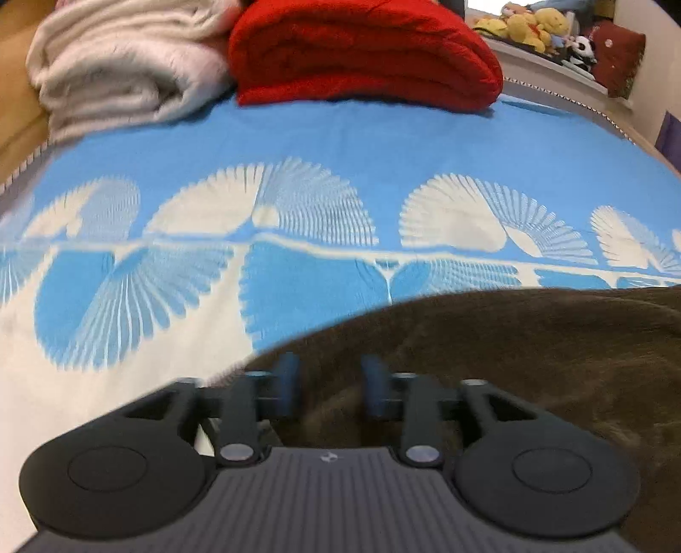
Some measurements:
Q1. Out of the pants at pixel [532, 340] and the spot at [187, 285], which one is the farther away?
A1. the spot at [187, 285]

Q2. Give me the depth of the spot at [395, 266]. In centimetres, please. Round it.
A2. about 31 centimetres

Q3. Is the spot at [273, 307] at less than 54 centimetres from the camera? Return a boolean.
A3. true

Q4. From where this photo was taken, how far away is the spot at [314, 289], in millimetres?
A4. about 285 millimetres

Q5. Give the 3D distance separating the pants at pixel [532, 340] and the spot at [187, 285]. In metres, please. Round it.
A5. about 0.33 metres

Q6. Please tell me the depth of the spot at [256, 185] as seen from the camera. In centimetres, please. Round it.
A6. about 39 centimetres

